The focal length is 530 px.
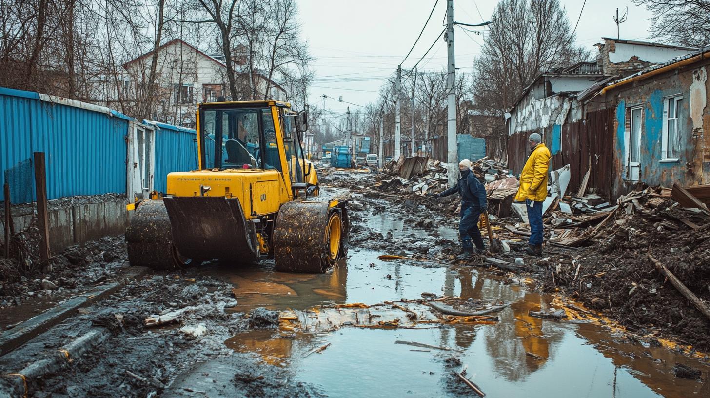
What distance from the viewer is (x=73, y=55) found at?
30.7 ft

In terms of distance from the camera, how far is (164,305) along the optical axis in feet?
19.6

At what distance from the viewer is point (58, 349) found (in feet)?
14.3

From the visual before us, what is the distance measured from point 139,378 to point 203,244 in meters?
3.46

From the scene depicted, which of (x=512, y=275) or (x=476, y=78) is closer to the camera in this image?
(x=512, y=275)

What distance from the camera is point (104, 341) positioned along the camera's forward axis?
15.8ft

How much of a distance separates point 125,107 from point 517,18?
27721 millimetres

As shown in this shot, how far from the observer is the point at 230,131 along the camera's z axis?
8211 mm

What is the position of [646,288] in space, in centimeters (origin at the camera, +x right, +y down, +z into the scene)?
(331, 102, 607)

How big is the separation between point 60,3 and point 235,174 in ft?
11.9

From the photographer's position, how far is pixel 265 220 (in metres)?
7.78

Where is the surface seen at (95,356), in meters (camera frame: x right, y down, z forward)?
(-2.16, 1.31, 4.45)

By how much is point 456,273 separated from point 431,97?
48.7m

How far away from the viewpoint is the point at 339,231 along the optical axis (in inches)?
348

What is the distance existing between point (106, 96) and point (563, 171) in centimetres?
1158

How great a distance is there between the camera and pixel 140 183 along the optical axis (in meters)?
11.5

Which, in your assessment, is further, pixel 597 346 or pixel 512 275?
pixel 512 275

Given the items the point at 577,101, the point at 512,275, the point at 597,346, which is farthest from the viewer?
the point at 577,101

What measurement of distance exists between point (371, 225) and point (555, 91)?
11727mm

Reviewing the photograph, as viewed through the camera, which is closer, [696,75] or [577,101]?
[696,75]

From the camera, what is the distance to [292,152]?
28.0ft

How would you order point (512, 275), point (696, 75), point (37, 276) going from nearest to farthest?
point (37, 276) < point (512, 275) < point (696, 75)

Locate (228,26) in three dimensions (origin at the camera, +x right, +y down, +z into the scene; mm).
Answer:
(-5475, -7459, 23125)
